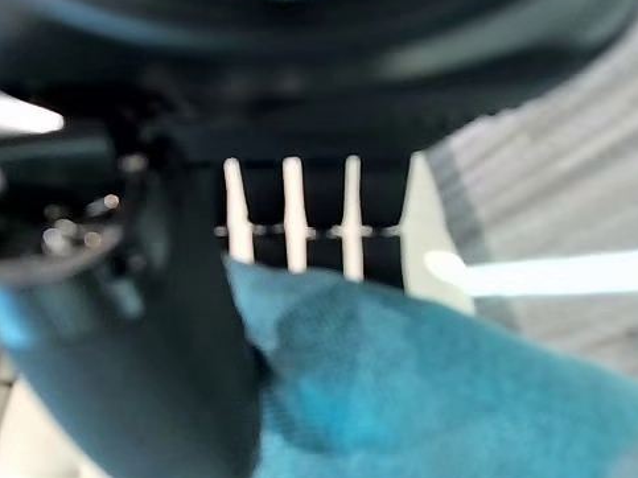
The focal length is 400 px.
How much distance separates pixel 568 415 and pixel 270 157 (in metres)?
0.092

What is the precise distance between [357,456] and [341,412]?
0.036 feet

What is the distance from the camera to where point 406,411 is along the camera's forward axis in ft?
0.325

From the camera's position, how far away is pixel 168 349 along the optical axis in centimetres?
7.2

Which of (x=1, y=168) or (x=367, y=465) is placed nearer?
(x=1, y=168)

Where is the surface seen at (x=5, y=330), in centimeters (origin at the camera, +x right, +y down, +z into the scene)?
(-4.9, 1.4, 6.2)

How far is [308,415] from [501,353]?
0.053m

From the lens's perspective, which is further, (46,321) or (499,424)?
(499,424)

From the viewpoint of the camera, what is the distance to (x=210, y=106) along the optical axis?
5.9 cm

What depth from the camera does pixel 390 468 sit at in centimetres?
9.6

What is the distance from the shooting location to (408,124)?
0.215ft

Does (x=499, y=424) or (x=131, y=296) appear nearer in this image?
(x=131, y=296)

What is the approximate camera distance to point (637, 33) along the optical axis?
611mm

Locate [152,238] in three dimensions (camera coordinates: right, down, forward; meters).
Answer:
(-0.027, 0.000, 0.064)

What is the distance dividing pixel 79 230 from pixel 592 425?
0.383ft

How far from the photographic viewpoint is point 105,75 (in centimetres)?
5.4

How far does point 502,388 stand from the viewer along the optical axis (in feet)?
0.329

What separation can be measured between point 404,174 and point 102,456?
97 millimetres

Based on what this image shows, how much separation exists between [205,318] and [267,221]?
58mm

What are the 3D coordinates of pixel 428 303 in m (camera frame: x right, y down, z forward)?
(0.031, 0.018, 0.114)

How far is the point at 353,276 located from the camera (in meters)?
0.132
